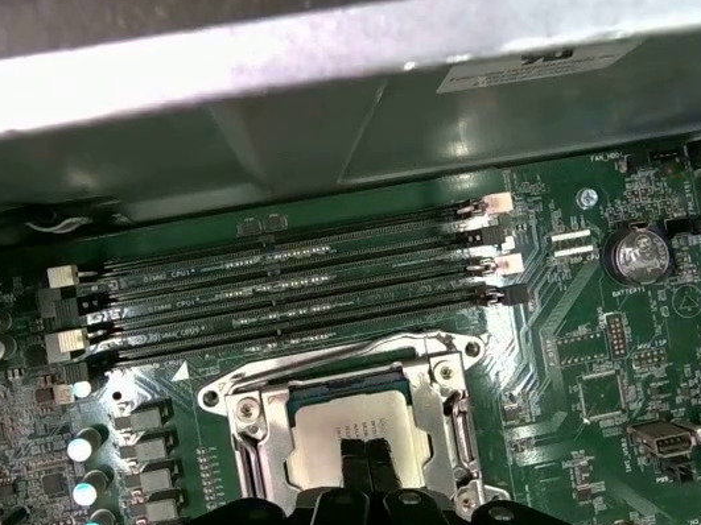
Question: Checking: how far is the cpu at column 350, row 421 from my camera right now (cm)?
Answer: 17.9 cm or so.

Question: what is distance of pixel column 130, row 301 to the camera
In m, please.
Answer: I'd say 0.176 m.

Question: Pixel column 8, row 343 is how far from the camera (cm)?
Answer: Around 17.4 cm.

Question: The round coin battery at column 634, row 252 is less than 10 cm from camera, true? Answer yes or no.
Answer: No

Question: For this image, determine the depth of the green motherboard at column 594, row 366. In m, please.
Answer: Looks like 0.195 m.

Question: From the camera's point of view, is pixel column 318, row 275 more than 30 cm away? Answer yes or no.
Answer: No

